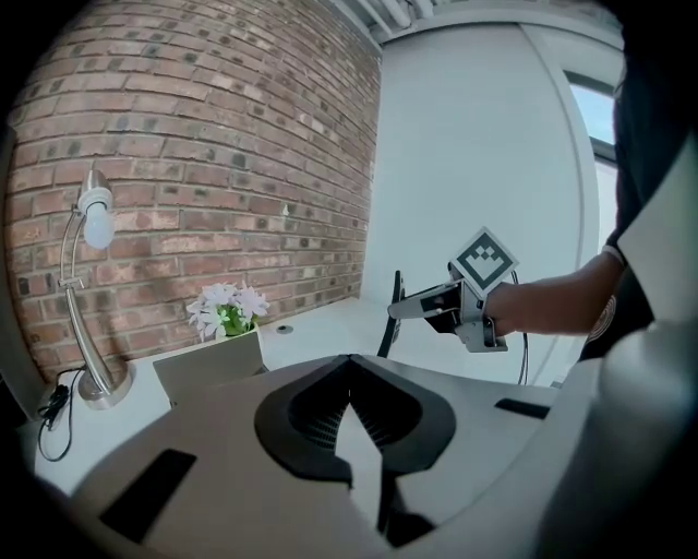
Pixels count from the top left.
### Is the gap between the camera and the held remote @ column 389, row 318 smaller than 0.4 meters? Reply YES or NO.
YES

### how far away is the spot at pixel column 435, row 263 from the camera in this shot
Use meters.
0.780 meters

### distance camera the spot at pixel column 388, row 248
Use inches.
35.2 inches

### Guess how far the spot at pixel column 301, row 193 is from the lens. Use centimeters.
54.9 centimeters

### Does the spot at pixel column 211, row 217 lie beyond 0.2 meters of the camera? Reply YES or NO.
YES

